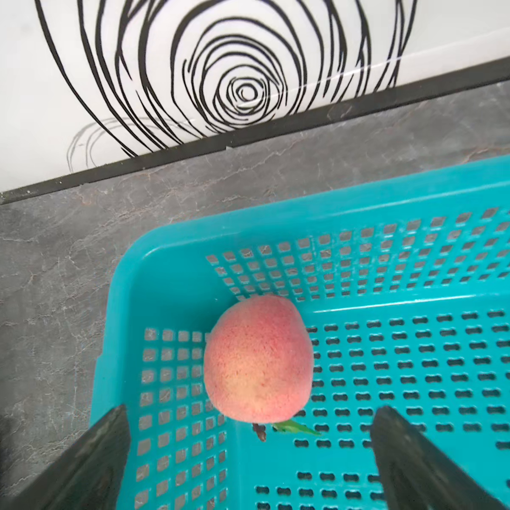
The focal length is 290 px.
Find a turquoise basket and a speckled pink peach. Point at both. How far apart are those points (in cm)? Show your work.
Turquoise basket: at (468, 282), depth ≈ 18.7 cm
Speckled pink peach: at (258, 356), depth ≈ 15.3 cm
Offset in the image plane ≈ 14.3 cm
Depth offset = 18.7 - 15.3 = 3.4 cm
Distance = sqrt(offset in the image plane^2 + depth offset^2) = sqrt(14.3^2 + 3.4^2) = 14.7 cm
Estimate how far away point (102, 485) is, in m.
0.079
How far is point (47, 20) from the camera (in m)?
0.229
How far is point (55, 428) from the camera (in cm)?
26.3
